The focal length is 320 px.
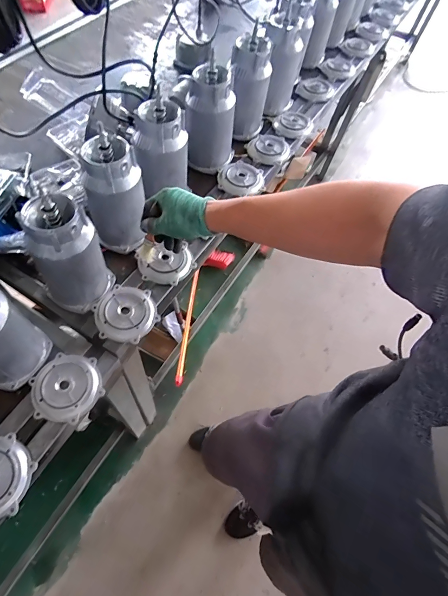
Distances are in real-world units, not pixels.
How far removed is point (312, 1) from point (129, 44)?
0.698 m

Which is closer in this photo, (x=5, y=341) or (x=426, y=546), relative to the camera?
(x=426, y=546)

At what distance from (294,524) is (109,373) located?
0.411 metres

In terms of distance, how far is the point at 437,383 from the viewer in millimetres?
233

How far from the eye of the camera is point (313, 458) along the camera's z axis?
40.5 centimetres

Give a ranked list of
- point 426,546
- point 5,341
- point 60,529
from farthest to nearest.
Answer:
1. point 60,529
2. point 5,341
3. point 426,546

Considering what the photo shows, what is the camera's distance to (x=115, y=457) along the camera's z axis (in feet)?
3.859

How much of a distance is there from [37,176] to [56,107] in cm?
23.6

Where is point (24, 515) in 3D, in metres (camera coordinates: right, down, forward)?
(-0.740, 0.809, 1.051)

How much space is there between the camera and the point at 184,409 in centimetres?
134.3

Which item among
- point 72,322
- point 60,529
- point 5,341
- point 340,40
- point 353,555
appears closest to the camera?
point 353,555

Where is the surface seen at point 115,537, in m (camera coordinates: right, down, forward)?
(-0.403, 0.890, 1.078)

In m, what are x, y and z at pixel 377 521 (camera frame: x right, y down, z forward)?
(0.119, 0.178, 0.254)

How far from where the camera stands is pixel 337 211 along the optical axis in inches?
16.42

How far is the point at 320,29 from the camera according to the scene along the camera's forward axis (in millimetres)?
1264

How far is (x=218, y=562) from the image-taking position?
1085mm

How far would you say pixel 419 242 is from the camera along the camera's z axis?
0.965 feet

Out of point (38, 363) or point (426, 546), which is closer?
point (426, 546)

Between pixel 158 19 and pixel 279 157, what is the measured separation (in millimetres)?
979

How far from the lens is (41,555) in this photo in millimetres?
1016

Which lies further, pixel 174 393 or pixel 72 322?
pixel 174 393

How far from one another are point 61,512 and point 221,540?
2.007 feet

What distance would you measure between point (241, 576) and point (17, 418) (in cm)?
103.5
